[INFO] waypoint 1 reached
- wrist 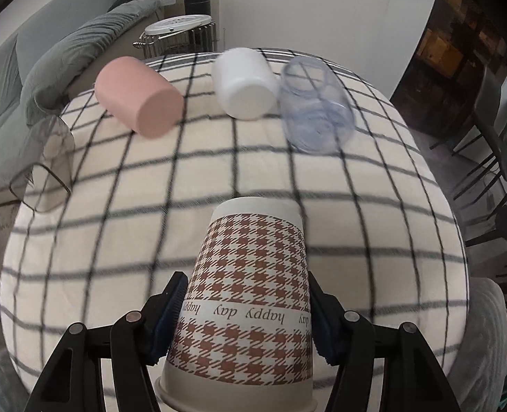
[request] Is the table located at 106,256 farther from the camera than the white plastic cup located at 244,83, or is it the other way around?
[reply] It's the white plastic cup.
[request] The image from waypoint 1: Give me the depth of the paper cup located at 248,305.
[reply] Estimated at 2.7 inches.
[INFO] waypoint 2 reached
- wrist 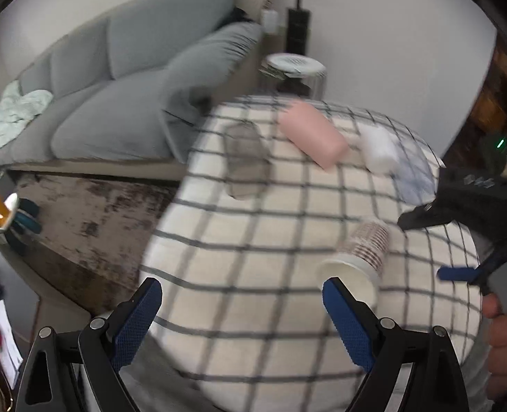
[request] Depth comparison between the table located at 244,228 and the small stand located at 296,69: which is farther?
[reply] I'd go with the small stand.
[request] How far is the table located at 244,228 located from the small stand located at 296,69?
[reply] roughly 20.3 inches
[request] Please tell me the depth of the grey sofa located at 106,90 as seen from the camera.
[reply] About 30.3 inches from the camera.
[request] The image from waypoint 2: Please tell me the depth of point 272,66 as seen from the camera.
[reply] About 21.5 inches.
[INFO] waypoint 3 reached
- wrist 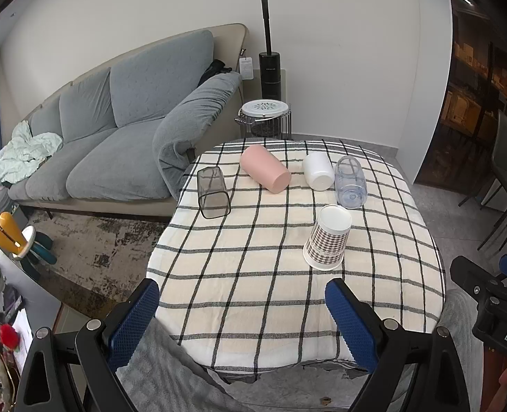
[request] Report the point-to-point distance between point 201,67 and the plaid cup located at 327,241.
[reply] Approximately 43.7 inches.
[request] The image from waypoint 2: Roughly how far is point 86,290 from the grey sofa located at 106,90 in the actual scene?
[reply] It's about 37.9 inches.
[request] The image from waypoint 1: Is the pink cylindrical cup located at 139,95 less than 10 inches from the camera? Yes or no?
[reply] Yes
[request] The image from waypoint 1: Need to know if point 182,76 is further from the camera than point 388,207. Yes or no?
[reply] Yes
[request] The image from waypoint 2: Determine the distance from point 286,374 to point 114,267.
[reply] I get 31.4 inches.
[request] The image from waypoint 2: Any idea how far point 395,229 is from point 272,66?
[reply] ~22.0 inches
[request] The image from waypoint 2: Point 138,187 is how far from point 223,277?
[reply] Around 34.6 inches, point to point.
